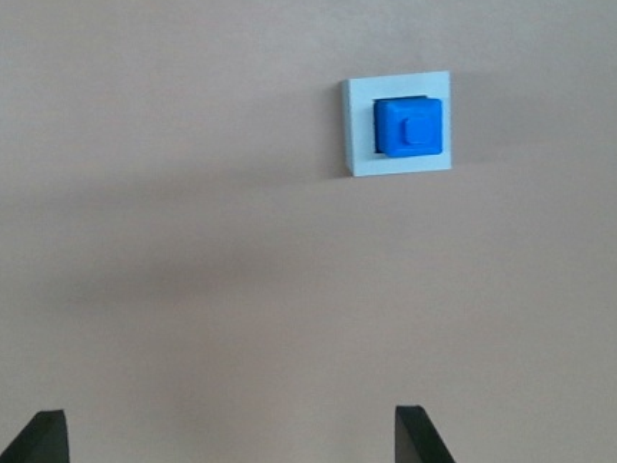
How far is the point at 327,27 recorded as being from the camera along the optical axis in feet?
1.855

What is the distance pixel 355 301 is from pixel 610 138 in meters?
0.324

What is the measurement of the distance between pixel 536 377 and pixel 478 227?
7.85 inches

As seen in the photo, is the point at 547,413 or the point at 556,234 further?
the point at 547,413

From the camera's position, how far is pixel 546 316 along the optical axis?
651 mm

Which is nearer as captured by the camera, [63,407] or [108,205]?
[108,205]

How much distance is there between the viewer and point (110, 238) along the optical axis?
61.4 centimetres

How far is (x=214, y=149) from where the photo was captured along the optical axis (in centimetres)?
59.3

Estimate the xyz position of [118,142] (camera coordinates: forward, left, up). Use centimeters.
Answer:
(58.7, 20.8, 9.7)

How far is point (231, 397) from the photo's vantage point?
66.6cm

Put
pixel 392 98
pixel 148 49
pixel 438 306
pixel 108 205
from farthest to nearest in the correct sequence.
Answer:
1. pixel 438 306
2. pixel 108 205
3. pixel 148 49
4. pixel 392 98

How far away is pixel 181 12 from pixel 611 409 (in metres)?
0.671

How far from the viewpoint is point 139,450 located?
68.1 cm

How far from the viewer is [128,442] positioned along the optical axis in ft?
2.223

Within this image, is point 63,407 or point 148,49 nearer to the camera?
point 148,49

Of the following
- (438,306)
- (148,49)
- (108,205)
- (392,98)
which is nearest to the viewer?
(392,98)

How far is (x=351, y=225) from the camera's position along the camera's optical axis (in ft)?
2.027

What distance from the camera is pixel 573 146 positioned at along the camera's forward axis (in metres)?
0.604

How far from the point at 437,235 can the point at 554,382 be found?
0.759ft

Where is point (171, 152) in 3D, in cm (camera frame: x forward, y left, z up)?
(59.2, 15.0, 8.6)

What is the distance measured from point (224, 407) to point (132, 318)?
15.5 centimetres

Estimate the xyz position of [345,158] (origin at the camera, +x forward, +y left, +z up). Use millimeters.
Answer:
(598, -39, 79)

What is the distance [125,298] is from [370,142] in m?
0.335
